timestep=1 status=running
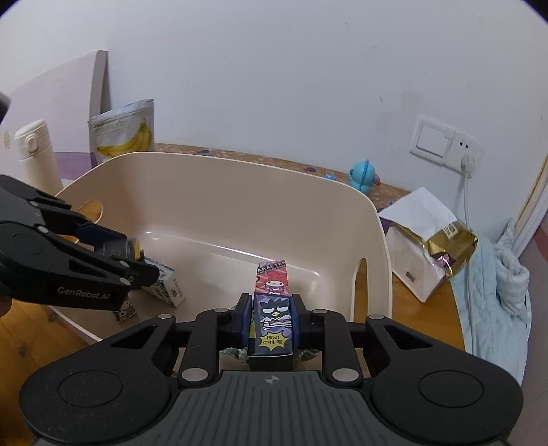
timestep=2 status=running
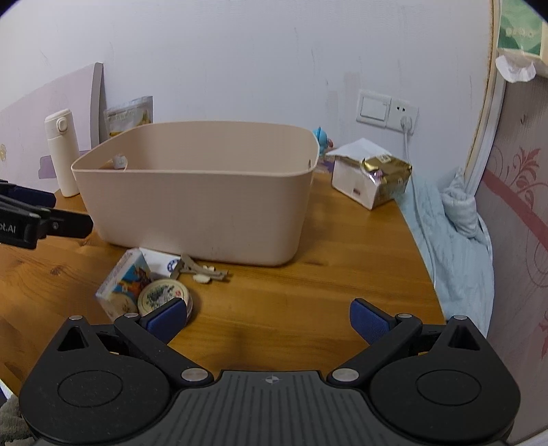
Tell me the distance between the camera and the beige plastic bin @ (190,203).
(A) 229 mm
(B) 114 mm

A

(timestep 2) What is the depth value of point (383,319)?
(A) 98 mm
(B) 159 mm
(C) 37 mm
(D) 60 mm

A

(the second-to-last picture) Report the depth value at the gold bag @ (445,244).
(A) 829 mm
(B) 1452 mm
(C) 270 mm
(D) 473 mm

C

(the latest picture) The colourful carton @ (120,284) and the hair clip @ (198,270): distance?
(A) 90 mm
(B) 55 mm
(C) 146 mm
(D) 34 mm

A

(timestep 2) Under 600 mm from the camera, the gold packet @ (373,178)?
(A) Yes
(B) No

A

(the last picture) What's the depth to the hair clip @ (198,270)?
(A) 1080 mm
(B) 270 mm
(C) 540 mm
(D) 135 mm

B

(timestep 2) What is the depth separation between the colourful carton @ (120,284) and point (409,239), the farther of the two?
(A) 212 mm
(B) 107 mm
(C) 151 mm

C

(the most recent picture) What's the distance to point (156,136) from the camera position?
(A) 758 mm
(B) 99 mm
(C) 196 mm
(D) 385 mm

D

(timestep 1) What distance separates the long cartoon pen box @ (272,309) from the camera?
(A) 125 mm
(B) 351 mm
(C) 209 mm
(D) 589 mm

A

